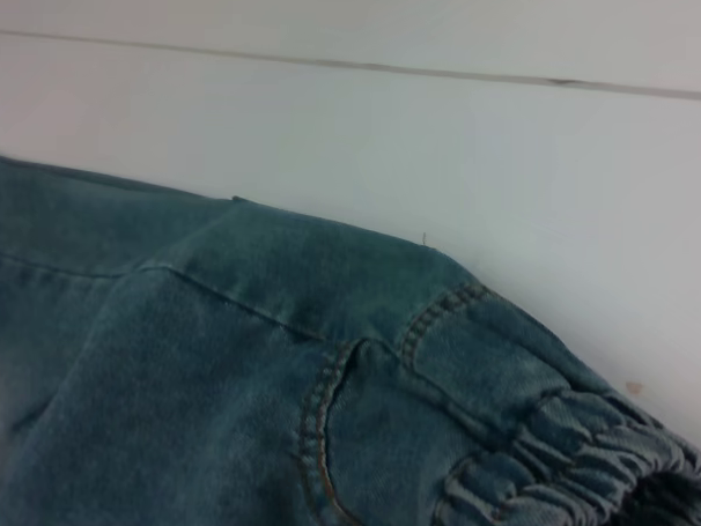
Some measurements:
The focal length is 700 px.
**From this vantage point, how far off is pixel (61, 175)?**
approx. 425 mm

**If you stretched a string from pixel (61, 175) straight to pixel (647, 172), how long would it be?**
approx. 325 mm

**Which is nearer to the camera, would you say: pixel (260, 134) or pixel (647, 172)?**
pixel (647, 172)

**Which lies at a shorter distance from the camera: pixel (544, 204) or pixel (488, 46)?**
pixel (544, 204)

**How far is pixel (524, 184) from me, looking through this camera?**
approx. 313 mm

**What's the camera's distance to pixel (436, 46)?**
approx. 387 mm

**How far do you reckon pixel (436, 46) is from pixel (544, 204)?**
approx. 131 mm

